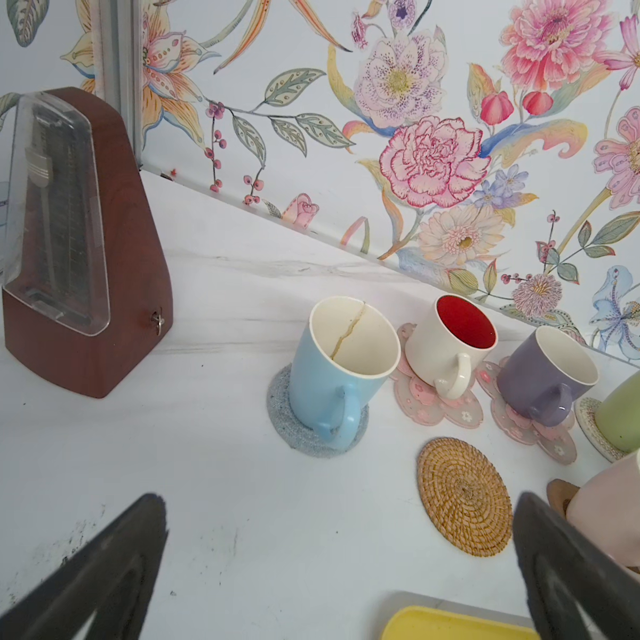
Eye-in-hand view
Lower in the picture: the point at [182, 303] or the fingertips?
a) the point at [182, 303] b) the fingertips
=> b
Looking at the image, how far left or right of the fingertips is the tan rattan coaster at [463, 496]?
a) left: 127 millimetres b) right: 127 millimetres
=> b
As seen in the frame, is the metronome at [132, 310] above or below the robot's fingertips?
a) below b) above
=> b
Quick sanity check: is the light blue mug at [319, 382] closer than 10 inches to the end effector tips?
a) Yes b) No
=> a
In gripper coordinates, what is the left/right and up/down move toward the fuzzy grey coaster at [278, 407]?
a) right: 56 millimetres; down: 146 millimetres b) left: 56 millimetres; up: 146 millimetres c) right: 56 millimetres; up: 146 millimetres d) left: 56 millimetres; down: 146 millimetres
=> d
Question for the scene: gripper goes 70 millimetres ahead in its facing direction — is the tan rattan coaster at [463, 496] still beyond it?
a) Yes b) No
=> a
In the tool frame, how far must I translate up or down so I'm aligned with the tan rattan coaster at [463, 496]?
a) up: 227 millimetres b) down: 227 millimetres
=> b
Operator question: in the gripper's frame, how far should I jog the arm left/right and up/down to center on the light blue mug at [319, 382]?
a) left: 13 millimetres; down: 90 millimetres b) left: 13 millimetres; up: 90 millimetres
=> a
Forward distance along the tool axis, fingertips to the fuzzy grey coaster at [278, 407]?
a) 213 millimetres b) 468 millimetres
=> a
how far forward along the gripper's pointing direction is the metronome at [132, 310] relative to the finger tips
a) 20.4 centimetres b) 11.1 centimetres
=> a
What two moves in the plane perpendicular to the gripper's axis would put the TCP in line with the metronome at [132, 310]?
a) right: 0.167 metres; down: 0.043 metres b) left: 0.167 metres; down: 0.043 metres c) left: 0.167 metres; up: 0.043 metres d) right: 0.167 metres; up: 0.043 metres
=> b
